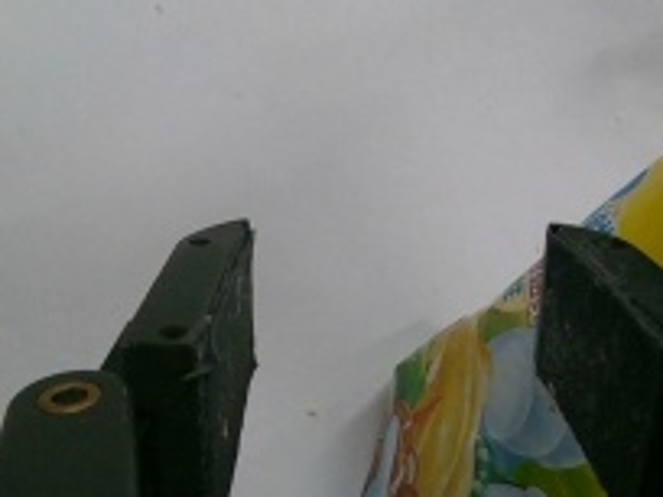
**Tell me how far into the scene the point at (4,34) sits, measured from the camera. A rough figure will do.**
about 22 centimeters

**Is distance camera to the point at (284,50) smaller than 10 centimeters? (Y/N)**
N

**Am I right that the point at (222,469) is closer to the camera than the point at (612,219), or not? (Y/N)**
Y

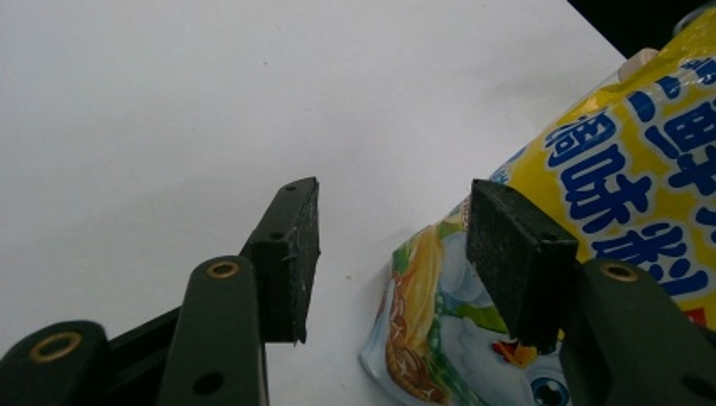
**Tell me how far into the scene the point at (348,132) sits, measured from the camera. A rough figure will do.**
about 24 centimeters

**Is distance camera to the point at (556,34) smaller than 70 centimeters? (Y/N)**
Y

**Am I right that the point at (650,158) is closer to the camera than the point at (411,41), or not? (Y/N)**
Y

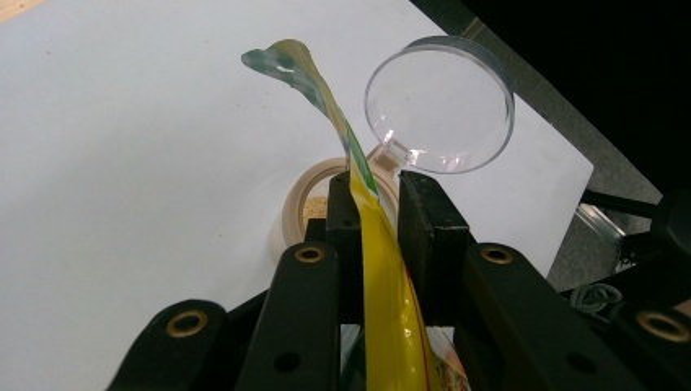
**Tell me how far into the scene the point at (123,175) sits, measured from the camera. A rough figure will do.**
about 27 centimeters

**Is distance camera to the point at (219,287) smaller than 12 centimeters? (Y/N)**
N

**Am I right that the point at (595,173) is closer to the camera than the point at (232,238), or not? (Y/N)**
N

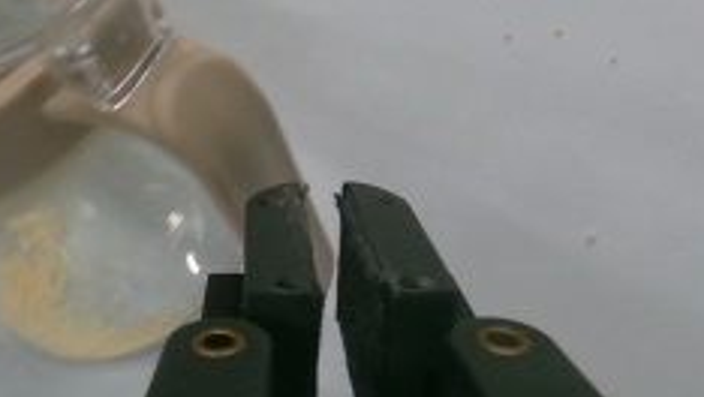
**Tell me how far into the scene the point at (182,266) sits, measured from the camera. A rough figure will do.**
about 18 centimeters

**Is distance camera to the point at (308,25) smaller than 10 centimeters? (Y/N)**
N

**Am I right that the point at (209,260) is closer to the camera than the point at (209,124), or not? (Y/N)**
N

